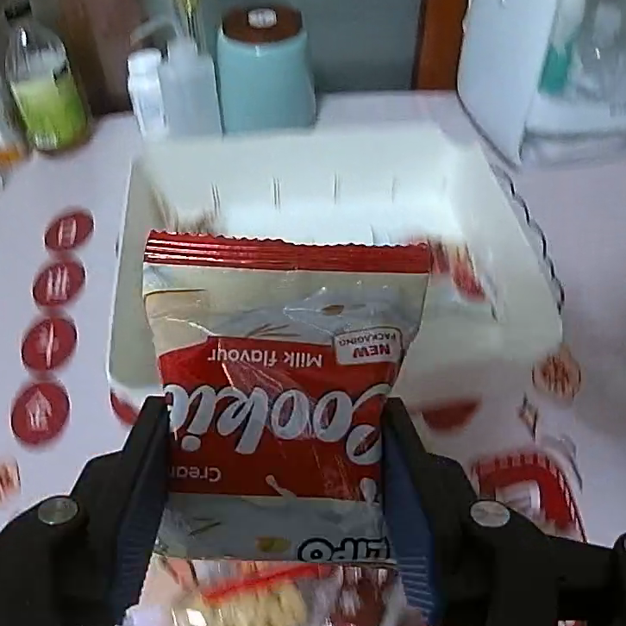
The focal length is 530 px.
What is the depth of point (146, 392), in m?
0.321
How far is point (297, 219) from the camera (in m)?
0.521
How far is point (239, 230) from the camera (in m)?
0.515
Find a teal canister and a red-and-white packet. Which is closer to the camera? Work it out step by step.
Teal canister: pixel (261, 41), depth ≈ 50.5 cm
Red-and-white packet: pixel (280, 346), depth ≈ 11.3 cm
Compare the depths: 11.3 < 50.5
Closer: red-and-white packet
